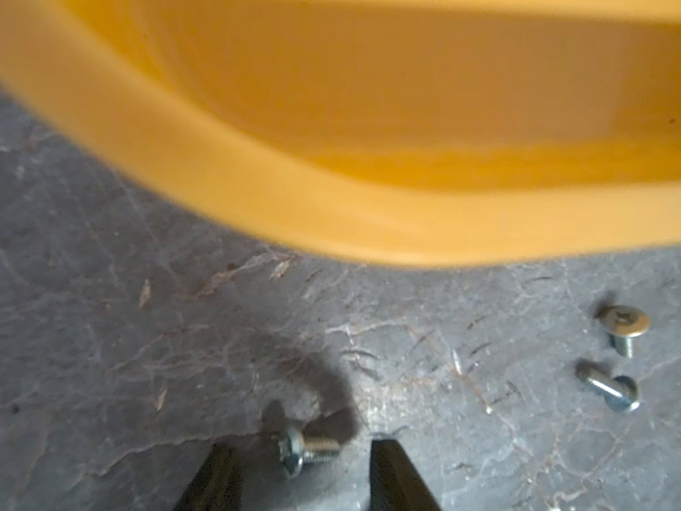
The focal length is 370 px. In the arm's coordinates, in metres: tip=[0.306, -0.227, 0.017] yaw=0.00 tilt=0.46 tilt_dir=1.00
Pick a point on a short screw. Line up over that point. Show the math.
Short screw: pixel (625, 320)
Spot straight below the gripper: (294, 454)
Offset right in the picture ≈ 0.105 m
Offset up in the picture ≈ 0.029 m
Picture right, in the arm's axes = (cos(yaw), sin(yaw)) = (cos(0.00), sin(0.00)) = (1.000, 0.000)
Picture up, in the arm's axes = (-sin(yaw), cos(yaw)) = (0.000, 1.000)
Move = offset right × picture right + offset up × picture up = 0.105 × (1.000, 0.000) + 0.029 × (0.000, 1.000) = (0.105, 0.029) m
Target = tip + move = (0.306, -0.227) + (0.105, 0.029) = (0.411, -0.198) m
Length of the move = √(0.105² + 0.029²) = 0.109 m
Lined up before moving (within 0.02 m)? 0.109 ≥ 0.02, so no
